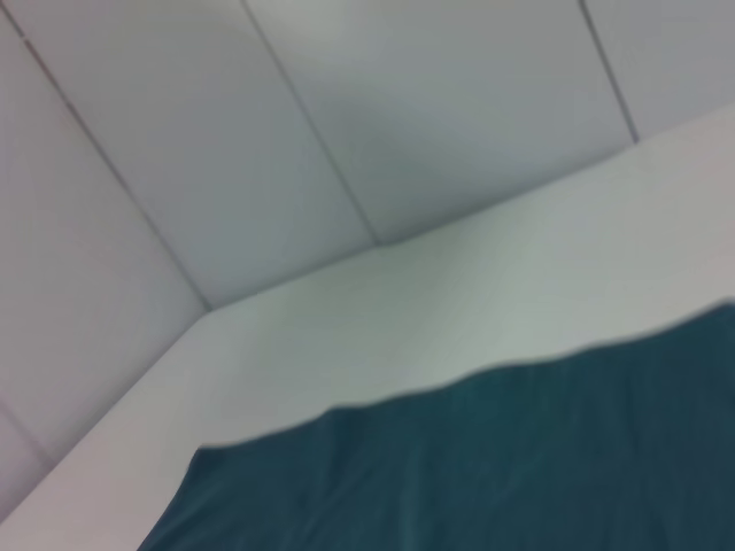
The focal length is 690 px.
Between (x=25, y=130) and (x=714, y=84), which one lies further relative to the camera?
(x=25, y=130)

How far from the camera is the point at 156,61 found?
3.433ft

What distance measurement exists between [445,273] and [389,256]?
179 mm

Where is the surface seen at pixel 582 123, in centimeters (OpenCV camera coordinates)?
(25.8, -19.1, 86.7)

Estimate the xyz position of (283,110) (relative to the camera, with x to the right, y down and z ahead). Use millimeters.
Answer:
(-131, -242, 1009)

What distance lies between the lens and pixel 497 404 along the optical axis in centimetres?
54.0

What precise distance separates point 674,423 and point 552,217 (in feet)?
1.367

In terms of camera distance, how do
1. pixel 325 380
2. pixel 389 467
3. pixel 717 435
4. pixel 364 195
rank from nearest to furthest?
pixel 717 435
pixel 389 467
pixel 325 380
pixel 364 195

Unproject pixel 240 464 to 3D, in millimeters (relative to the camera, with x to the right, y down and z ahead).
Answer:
(-129, 182, 680)

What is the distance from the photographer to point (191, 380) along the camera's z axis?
39.00 inches

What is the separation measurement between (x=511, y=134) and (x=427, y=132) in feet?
0.371

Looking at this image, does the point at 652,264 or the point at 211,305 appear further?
the point at 211,305

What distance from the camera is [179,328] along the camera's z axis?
123.3cm

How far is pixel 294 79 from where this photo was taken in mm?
977

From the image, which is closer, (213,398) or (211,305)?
(213,398)

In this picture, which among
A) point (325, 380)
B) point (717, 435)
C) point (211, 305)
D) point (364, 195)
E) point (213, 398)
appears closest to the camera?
point (717, 435)

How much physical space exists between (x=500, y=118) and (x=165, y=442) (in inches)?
22.77

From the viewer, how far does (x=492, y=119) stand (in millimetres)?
904

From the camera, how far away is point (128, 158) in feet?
3.832

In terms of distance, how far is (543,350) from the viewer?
57.5cm

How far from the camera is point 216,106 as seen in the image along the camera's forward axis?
1048 mm

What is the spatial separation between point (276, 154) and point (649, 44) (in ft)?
1.741

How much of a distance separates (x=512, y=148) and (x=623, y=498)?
1.951 ft
